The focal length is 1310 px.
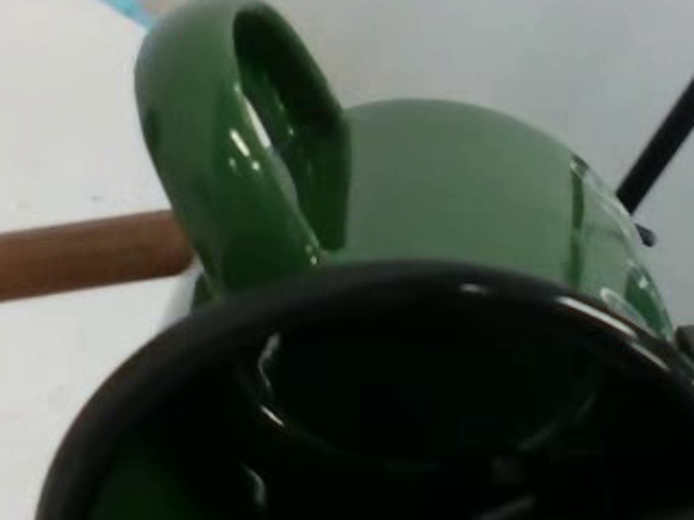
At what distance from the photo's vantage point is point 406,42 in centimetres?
112.5

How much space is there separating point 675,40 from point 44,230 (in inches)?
36.55

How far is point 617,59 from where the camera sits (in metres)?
1.059

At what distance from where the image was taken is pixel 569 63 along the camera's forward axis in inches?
42.41

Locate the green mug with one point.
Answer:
[423, 445]

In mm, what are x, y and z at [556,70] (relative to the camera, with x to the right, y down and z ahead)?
(175, -160, 1086)

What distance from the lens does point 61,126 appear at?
0.615 meters

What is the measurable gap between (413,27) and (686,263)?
0.312 meters

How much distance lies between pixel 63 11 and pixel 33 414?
237 mm

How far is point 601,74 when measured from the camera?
1073 millimetres

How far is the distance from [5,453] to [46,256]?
1.149ft

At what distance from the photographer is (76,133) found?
61.6 centimetres

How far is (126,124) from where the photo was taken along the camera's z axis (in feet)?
2.074

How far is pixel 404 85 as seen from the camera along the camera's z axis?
1153 millimetres

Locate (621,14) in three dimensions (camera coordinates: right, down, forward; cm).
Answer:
(21.8, -19.7, 103.1)
